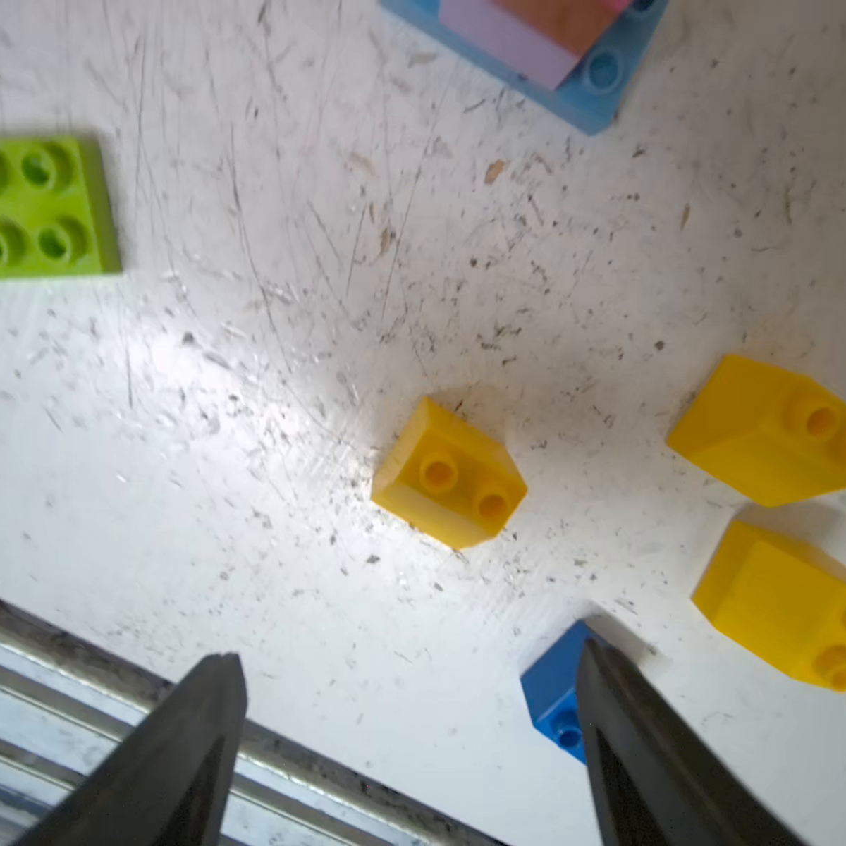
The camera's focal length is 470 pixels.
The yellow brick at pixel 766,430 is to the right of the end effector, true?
Yes.
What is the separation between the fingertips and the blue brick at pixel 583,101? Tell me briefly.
Approximately 13.1 cm.
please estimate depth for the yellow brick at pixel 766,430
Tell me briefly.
Somewhere near 12.0 cm.
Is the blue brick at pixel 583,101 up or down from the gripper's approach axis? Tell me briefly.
Move the gripper up.
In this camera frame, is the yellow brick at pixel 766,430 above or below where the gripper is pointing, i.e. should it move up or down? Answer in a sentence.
Shift up, then it points at the yellow brick at pixel 766,430.
